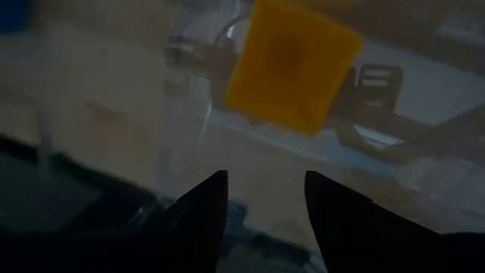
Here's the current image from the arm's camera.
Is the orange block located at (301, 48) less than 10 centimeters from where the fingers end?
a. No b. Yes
b. Yes
